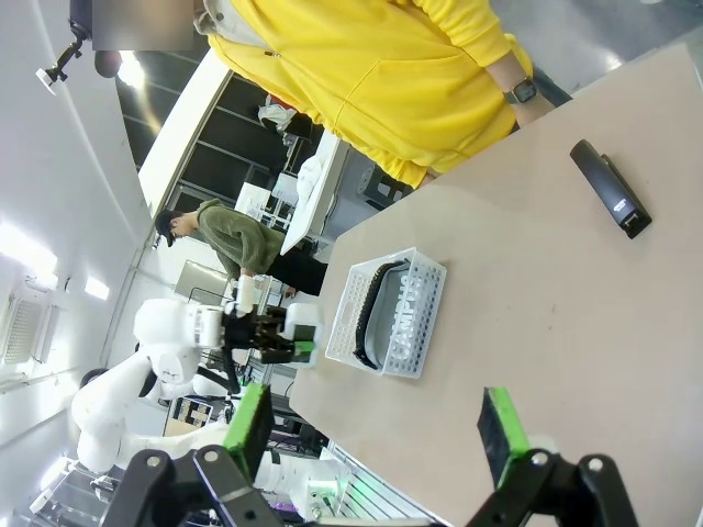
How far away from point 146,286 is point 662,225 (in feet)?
17.984

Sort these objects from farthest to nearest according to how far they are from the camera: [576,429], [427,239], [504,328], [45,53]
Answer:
[45,53]
[427,239]
[504,328]
[576,429]

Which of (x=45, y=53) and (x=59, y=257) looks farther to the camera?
(x=59, y=257)

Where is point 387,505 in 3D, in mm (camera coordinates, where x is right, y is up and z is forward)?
(79, -524, 786)

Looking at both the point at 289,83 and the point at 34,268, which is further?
the point at 34,268

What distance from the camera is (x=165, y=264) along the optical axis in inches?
193.28

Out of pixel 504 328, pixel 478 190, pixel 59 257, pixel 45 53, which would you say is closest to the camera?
pixel 504 328

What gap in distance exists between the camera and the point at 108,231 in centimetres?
366.7

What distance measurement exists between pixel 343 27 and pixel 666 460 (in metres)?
0.711

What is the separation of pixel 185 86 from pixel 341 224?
106.78 inches

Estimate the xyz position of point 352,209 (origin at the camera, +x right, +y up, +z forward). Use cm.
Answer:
(0.0, 50.5, 320.7)

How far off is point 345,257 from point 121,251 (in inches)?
163.48

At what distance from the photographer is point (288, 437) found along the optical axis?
255.3cm

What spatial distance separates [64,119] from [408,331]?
293.0 centimetres

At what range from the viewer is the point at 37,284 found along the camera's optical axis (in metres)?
2.228

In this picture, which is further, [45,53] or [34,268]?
[34,268]

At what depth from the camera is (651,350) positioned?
11.23 inches

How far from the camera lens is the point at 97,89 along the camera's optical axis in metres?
2.539

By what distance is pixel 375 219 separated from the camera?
110.4 cm

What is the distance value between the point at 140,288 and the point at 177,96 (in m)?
2.533

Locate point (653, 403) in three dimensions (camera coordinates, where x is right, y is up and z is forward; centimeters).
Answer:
(26.4, -11.6, 26.5)

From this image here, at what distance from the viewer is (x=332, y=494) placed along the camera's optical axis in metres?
0.967

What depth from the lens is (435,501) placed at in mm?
474
